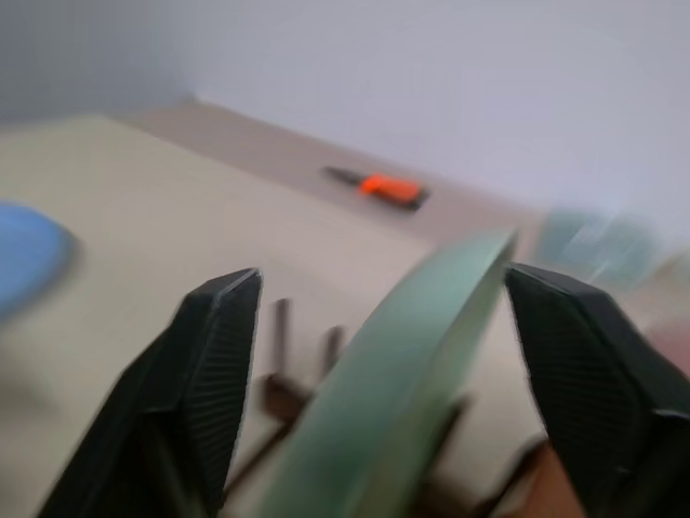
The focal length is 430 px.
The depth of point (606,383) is 65 millimeters.
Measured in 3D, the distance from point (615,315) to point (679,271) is 540 millimeters.
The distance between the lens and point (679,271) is 491 millimeters.
